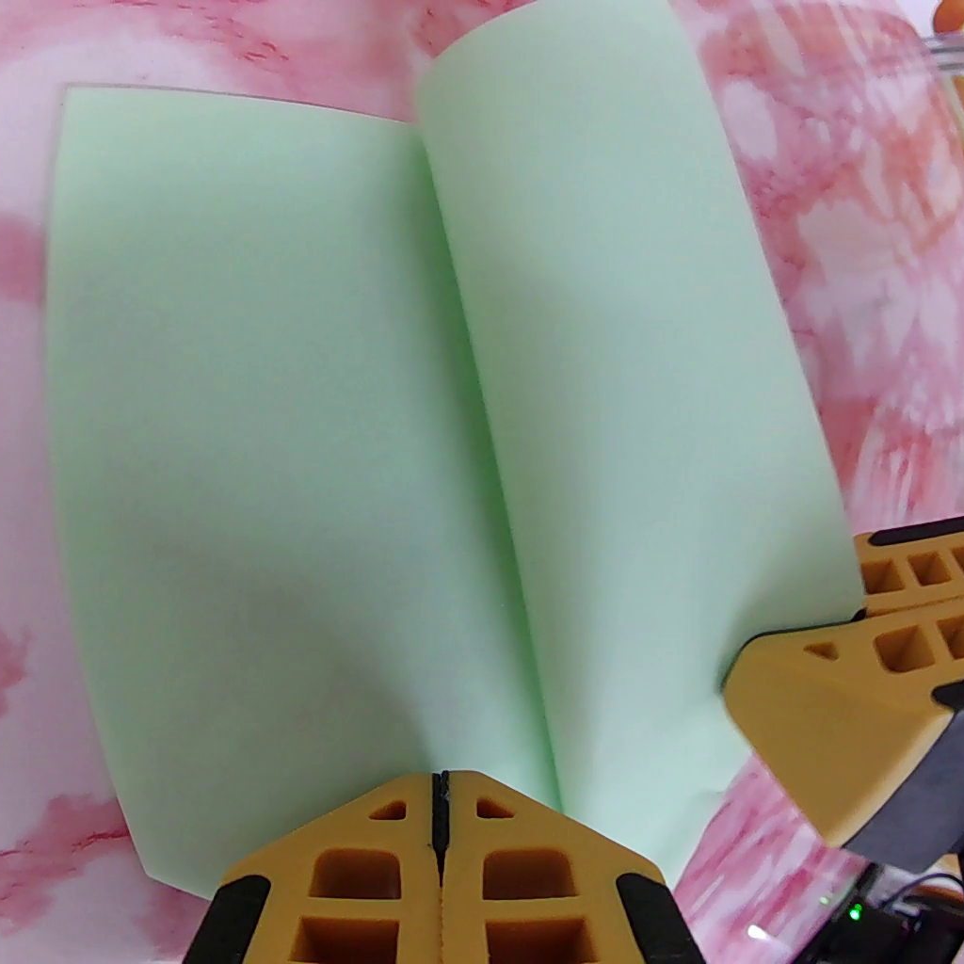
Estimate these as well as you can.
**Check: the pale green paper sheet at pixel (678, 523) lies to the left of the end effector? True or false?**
false

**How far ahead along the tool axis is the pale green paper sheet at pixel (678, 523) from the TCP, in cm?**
Roughly 1.0 centimeters ahead of the tips.

